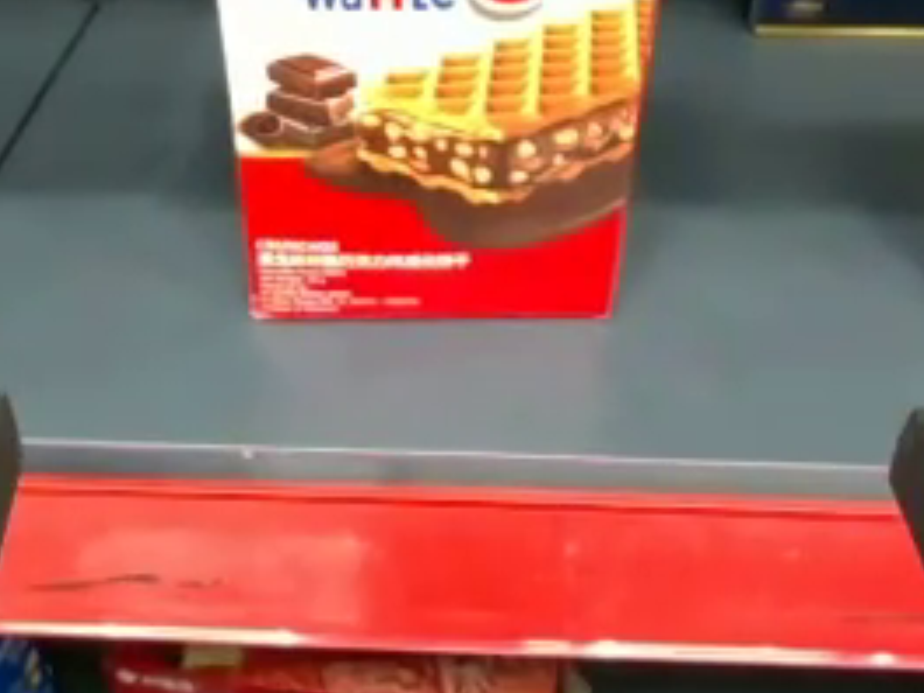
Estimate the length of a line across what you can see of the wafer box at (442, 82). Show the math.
Physical size ≈ 9.6 cm
Opposite edges: (229, 82), (649, 82)
Size in the image = 649 - 229 = 420 px
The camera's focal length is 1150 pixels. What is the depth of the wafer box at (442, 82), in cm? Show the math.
Depth = focal length × physical size / size in the image = 1150 × 9.6 / 420 = 26.3 cm
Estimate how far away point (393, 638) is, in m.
0.272
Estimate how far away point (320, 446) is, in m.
0.269
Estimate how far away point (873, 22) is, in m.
0.438
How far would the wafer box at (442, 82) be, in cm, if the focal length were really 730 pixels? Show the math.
Depth = focal length × physical size / size in the image = 730 × 9.6 / 420 = 16.7 cm
